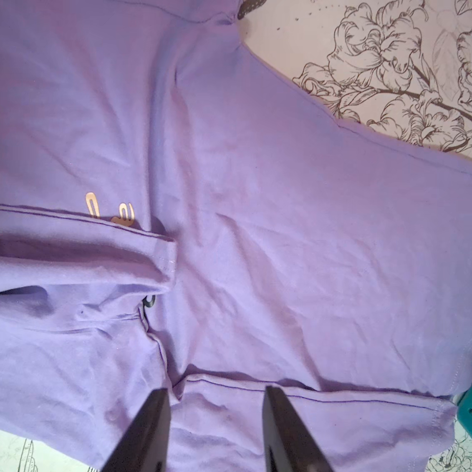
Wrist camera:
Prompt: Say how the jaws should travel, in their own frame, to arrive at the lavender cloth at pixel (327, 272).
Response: Right by 10.4 centimeters / down by 5.3 centimeters / forward by 16.8 centimeters

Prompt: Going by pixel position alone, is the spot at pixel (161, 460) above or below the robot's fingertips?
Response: Below

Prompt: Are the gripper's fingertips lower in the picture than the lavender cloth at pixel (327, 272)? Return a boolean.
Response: True

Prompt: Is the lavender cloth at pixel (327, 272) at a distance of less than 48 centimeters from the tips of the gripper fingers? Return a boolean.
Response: True

